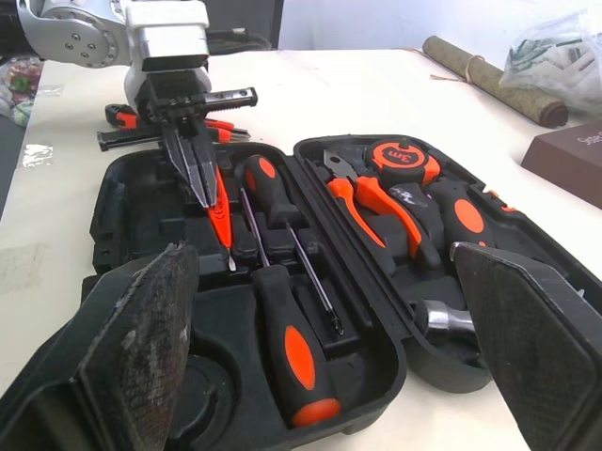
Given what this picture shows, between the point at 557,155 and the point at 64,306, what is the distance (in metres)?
0.46

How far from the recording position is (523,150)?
447mm

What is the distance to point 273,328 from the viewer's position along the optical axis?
18.5 cm

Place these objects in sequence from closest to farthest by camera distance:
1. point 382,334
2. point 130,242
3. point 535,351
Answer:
point 535,351, point 382,334, point 130,242

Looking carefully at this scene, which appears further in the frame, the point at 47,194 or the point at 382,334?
the point at 47,194

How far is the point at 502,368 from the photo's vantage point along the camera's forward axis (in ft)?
0.25

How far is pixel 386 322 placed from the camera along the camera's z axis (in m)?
0.19

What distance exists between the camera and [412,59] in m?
0.73

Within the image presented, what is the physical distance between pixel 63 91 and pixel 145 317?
0.51 m

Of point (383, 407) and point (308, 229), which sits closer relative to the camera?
point (383, 407)

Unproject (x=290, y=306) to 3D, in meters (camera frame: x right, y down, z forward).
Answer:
(-0.005, 0.043, 0.196)

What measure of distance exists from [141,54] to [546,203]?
1.220ft

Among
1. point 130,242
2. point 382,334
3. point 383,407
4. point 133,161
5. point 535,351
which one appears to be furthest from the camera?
point 133,161

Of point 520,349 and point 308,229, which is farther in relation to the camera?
point 308,229

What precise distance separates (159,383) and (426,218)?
0.781 ft

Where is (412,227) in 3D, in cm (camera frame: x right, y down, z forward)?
(7.9, 0.2, 25.9)

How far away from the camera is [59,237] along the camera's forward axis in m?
0.26

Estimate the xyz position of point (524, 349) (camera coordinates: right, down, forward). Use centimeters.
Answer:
(4.2, 2.3, 6.9)

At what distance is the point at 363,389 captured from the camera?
18.0 cm

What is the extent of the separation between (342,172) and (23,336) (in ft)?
0.80

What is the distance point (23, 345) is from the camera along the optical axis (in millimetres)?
195

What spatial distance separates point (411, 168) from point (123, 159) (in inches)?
9.20

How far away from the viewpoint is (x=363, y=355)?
0.19 m
